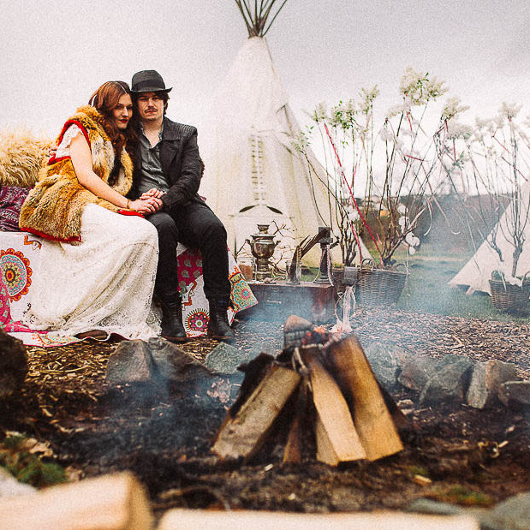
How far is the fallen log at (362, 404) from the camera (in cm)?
112.8
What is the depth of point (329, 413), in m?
1.055
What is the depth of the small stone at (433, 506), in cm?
70.6
